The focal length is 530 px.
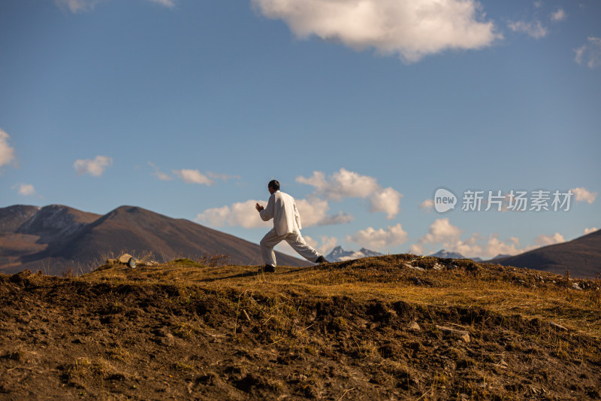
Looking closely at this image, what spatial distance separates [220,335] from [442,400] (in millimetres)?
2632

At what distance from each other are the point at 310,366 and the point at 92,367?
2.29 meters

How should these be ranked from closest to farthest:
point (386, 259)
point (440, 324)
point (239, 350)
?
point (239, 350) → point (440, 324) → point (386, 259)

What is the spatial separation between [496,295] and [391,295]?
2504 mm

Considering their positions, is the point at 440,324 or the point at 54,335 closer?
the point at 54,335

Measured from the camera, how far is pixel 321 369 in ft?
19.4

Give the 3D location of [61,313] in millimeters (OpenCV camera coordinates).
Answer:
(-2939, 1389, 6586)

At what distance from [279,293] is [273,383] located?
254 centimetres

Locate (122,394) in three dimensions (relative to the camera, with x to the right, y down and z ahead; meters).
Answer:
(-1.67, 1.82, 5.02)

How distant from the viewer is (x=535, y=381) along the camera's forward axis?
6.16 m

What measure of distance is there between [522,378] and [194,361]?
3.74 m

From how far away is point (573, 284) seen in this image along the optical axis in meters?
13.0

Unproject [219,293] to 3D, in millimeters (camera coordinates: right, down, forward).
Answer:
(-1134, 1309, 7508)

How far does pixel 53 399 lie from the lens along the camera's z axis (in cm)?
475

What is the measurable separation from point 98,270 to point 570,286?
13.0 meters

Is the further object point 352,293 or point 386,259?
point 386,259

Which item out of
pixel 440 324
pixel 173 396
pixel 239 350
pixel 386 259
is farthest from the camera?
pixel 386 259

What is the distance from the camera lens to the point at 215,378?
5414 millimetres

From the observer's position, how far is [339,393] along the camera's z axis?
17.9 ft

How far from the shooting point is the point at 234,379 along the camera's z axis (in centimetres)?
549

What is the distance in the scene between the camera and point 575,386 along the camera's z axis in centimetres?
615

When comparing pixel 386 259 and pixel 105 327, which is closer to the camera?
pixel 105 327

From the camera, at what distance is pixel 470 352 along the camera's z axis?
668 centimetres
